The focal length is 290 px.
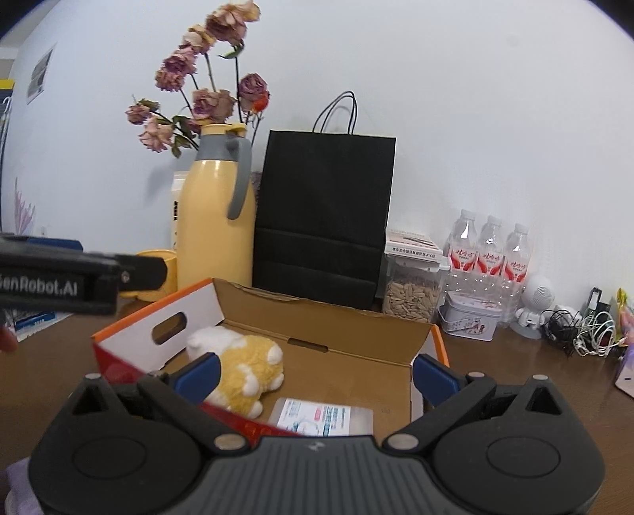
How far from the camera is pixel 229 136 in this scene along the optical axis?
1.351 feet

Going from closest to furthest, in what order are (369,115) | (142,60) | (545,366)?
(545,366) < (369,115) < (142,60)

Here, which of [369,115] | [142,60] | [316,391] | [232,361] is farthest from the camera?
[142,60]

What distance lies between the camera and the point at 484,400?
7.3 cm

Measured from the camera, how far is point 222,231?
43.7 cm

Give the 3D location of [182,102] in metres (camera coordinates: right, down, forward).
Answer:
(-0.379, -0.517, 0.646)

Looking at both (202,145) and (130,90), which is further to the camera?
(130,90)

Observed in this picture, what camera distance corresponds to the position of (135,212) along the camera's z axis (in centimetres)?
78.2

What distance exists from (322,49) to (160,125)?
0.400 metres

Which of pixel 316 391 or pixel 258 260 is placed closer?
pixel 316 391

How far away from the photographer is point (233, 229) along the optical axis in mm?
446

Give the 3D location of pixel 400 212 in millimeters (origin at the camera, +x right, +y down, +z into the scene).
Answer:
(174, -155, 591)

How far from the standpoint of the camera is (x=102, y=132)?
2.441ft

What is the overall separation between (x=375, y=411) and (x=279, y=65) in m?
0.728

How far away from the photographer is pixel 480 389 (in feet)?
0.248

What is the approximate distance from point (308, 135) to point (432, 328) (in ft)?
1.320

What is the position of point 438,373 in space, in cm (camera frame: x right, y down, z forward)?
(4.7, 3.4, 10.5)

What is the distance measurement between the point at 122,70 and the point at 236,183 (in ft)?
2.907

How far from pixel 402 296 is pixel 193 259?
36.2cm

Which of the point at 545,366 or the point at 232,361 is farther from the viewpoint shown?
the point at 545,366

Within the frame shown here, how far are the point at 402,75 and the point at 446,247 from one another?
1.278 feet

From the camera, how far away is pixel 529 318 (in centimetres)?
51.7

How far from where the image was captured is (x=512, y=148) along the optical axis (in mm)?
479
